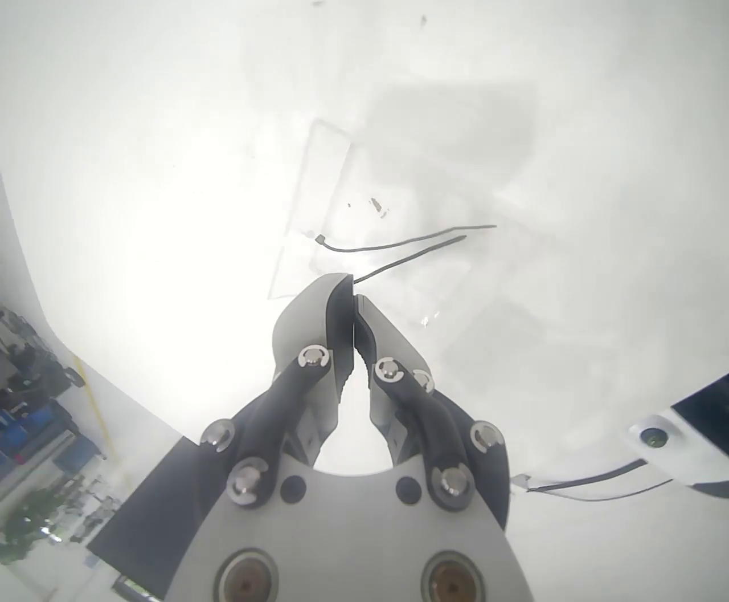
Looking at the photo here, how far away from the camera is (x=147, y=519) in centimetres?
106.7

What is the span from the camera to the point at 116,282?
273 mm

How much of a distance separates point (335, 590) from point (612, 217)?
0.16m

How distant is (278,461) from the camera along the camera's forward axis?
0.06m

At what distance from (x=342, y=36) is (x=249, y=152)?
7.6 cm

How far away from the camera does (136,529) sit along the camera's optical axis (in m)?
1.03

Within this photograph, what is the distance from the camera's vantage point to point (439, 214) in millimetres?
138

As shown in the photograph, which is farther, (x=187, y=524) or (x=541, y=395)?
(x=187, y=524)

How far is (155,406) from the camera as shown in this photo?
1.349 ft

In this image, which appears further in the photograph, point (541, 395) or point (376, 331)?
point (541, 395)

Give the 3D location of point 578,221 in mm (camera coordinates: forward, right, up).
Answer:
(119, 102, 37)

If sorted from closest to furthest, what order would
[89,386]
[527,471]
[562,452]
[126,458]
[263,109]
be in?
[263,109], [562,452], [527,471], [89,386], [126,458]

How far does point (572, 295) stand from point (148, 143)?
27.5 centimetres

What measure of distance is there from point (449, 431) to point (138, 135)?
24.9 centimetres

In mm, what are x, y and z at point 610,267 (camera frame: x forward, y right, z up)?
(123, 122, 17)

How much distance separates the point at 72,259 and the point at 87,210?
0.09 meters

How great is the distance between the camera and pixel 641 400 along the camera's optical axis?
14.9 centimetres

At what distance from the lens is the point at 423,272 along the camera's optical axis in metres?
0.16

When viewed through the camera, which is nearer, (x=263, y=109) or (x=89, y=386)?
(x=263, y=109)

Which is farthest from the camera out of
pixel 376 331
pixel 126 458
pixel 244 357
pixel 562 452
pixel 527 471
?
pixel 126 458

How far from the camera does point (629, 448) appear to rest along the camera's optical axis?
168mm

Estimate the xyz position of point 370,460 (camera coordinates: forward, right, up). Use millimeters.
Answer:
(273, 17, -161)

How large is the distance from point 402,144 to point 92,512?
6218 millimetres
